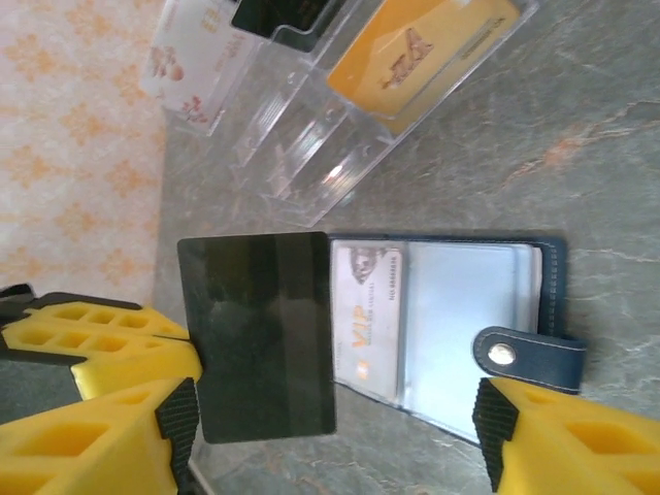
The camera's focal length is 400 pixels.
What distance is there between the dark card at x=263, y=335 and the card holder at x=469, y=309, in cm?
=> ~10.4 cm
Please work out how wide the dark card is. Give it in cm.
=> ~5.2 cm
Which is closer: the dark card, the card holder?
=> the dark card
